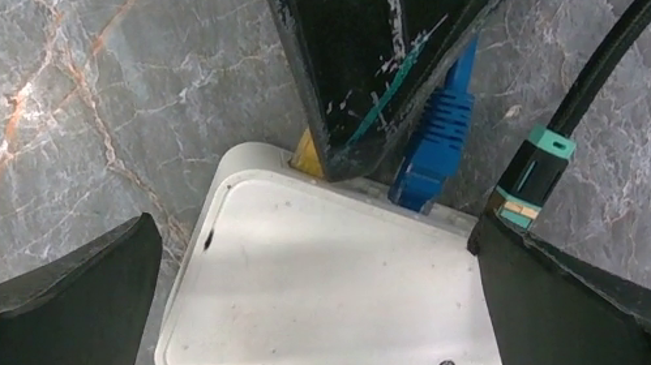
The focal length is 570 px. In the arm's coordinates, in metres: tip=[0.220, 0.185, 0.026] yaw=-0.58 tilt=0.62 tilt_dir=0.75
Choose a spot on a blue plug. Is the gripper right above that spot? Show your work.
Blue plug: pixel (433, 153)
Spot straight below the gripper: (316, 225)
Gap right in the image: about 0.031 m
Gap up in the image: about 0.019 m
Image right, in the arm's axes = (cos(yaw), sin(yaw)) = (cos(-0.58), sin(-0.58)) = (0.836, -0.548)
Image up, in the arm's axes = (-sin(yaw), cos(yaw)) = (0.548, 0.836)
Move = gap right * image right + gap up * image up = 0.031 * (0.836, -0.548) + 0.019 * (0.548, 0.836) = (0.036, -0.001) m
Goal = tip + move = (0.220, 0.185) + (0.036, -0.001) = (0.256, 0.184) m
Distance to move = sqrt(0.036^2 + (-0.001)^2) = 0.036 m
Lined up (within 0.02 m)? 0.036 >= 0.02, so no
